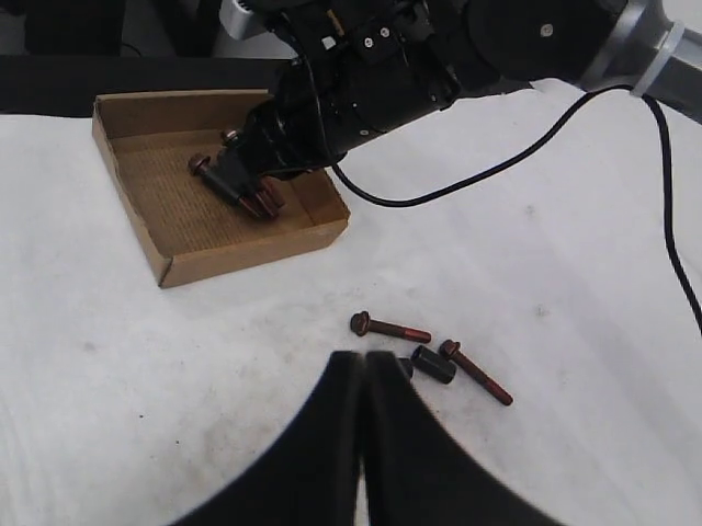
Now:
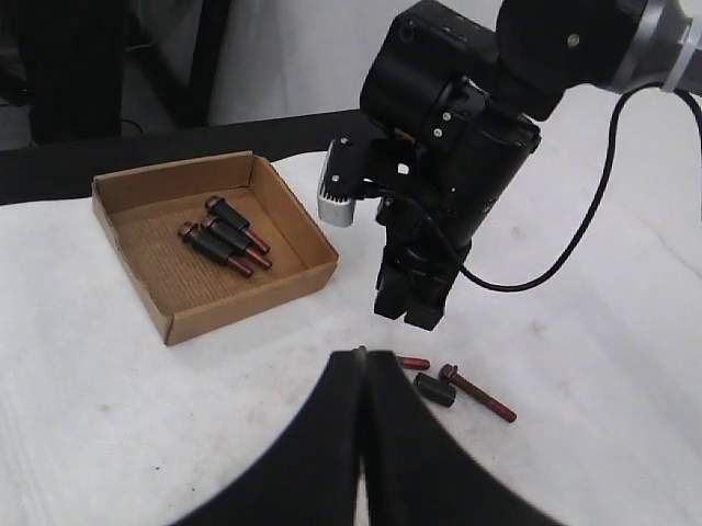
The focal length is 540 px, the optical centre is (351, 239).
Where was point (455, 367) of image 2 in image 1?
[457, 344]
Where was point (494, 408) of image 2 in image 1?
[490, 389]
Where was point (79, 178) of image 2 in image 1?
[77, 97]
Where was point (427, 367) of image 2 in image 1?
[428, 340]
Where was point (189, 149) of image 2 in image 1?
[199, 79]
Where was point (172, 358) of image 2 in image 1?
[166, 302]
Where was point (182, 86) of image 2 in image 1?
[190, 13]
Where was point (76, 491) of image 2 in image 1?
[52, 432]
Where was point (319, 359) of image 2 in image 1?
[319, 320]
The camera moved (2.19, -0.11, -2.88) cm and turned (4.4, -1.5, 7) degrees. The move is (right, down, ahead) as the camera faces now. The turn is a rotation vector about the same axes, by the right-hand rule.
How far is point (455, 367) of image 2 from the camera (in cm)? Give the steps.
Match in image 1: (457, 344)
Lens distortion: small
Corrected for the turn = (457, 344) rotated by (-4.4, 1.5, -7) degrees = (489, 373)
Disparity in x = 489 - 455 = 34 px
Pixels from centre = 489 - 351 = 138 px
Depth = (focal length * move right - pixels from centre * move ahead) / disparity = (540 * 2.19 - 138 * (-2.88)) / 34 = (1182.6 - (-397.44)) / 34 = 1580.04 / 34 = 46.5 cm
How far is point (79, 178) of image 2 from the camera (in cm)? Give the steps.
Match in image 1: (77, 97)
Lens distortion: small
Corrected for the turn = (77, 97) rotated by (-4.4, 1.5, -7) degrees = (86, 174)
Disparity in x = 86 - 79 = 7 px, too small to triangulate
Depth by eye ~ 49.5 cm
